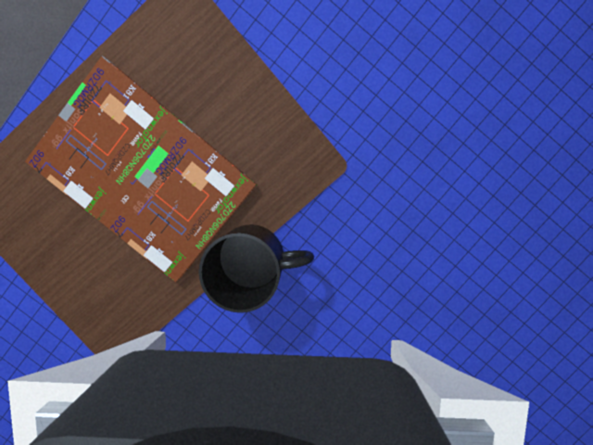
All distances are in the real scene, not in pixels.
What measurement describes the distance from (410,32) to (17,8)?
0.77 m

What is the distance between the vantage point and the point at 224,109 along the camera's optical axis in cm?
37.8

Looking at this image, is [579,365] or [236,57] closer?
[236,57]

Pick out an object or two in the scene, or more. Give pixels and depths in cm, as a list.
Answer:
- mug [246,268]: 39.4 cm
- book [140,170]: 37.3 cm

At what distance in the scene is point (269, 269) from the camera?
1.292ft

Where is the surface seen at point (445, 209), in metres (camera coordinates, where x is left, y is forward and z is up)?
(-0.183, 0.389, 0.017)

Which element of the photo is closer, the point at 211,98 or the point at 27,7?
the point at 211,98

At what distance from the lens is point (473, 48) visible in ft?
1.21

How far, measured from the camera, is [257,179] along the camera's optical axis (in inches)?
15.21

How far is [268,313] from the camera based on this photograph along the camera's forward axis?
407mm

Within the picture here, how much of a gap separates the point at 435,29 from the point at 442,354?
1.306ft

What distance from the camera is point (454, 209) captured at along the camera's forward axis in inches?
15.32

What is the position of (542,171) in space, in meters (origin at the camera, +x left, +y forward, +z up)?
(-0.297, 0.383, 0.062)

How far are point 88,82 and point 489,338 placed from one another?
579 mm

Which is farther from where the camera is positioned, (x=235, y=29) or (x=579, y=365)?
(x=579, y=365)

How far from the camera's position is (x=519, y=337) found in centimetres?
40.5

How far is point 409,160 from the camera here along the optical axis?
38.4cm

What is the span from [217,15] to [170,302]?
0.35 meters
